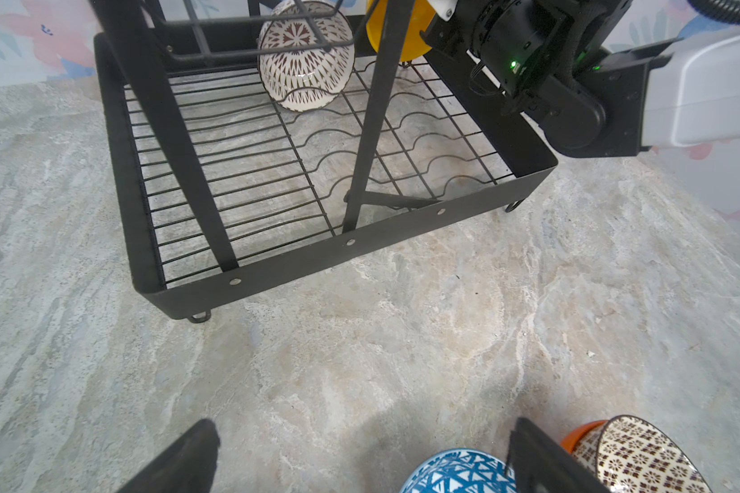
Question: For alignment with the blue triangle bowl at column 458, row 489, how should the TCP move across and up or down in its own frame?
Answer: right 7.2 cm, then down 15.7 cm

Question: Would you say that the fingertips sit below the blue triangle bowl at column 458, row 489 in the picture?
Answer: no

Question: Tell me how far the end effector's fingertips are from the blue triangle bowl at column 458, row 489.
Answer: roughly 18.6 cm

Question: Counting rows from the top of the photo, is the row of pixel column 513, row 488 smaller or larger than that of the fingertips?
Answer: larger

